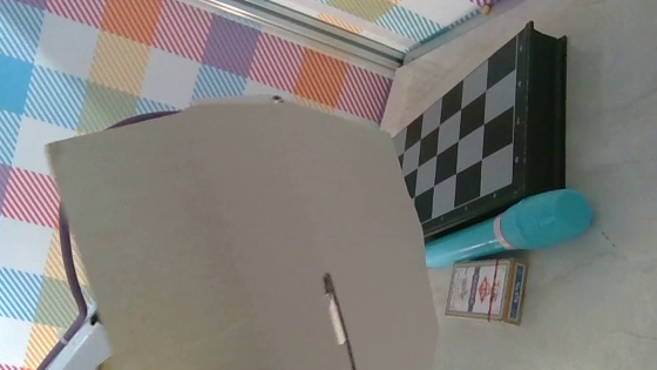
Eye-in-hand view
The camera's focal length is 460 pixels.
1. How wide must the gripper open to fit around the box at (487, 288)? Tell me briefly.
It's about 2.2 inches across.
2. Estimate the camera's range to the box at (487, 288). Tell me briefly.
Depth: 17.2 inches.
